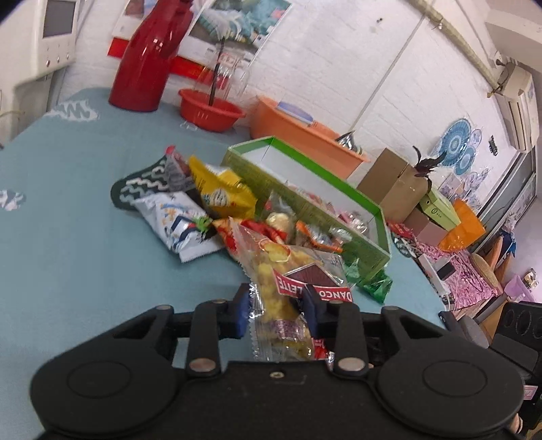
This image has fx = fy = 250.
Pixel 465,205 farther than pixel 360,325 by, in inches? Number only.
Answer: 43.0
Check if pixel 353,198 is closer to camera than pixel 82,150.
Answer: No
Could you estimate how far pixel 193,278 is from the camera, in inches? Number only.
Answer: 9.1
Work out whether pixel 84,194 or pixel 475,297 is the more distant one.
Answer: pixel 475,297
